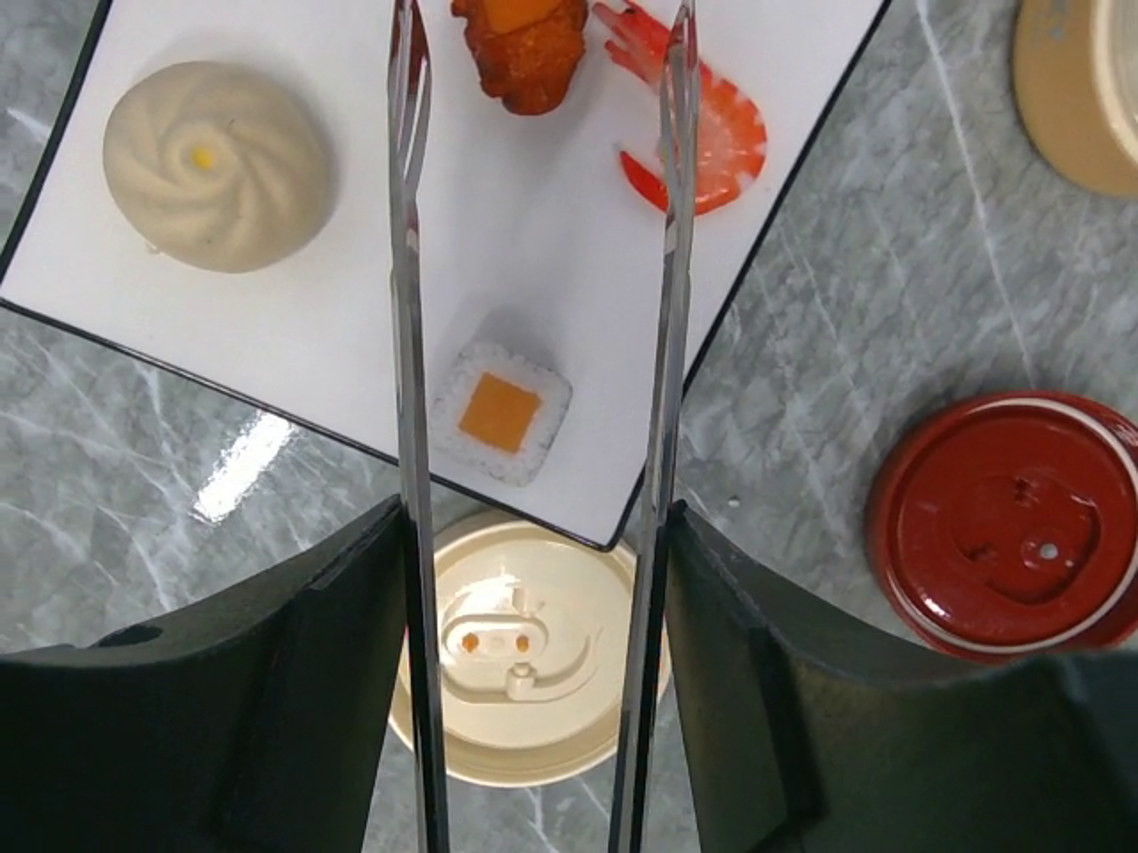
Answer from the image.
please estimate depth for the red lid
Judging by eye, the red lid is 28.7 centimeters from the camera.
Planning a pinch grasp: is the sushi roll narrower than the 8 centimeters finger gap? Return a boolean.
True
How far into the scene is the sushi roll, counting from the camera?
The sushi roll appears at a camera distance of 22.7 centimeters.
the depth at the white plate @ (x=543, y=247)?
The estimated depth of the white plate @ (x=543, y=247) from the camera is 24.0 centimeters.
